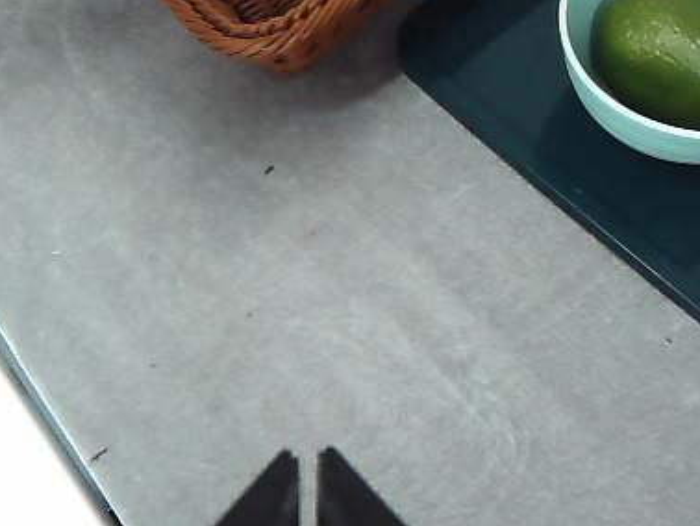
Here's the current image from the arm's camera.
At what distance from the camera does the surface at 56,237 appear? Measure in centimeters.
The surface at 56,237 is at a depth of 42.0 centimeters.
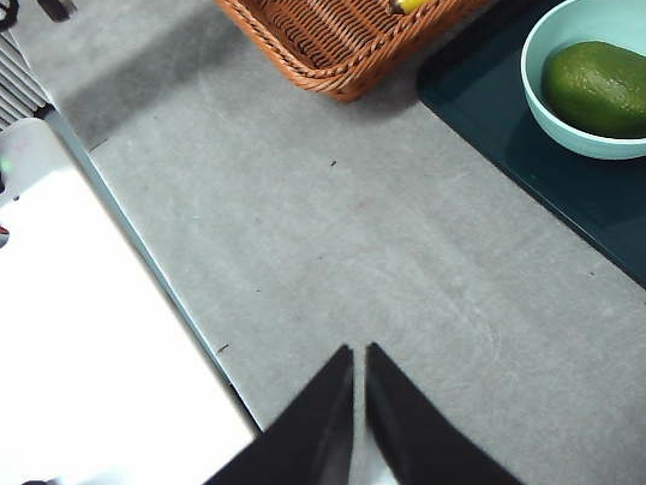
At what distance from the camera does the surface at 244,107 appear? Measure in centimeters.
The surface at 244,107 is at a depth of 46.1 centimeters.
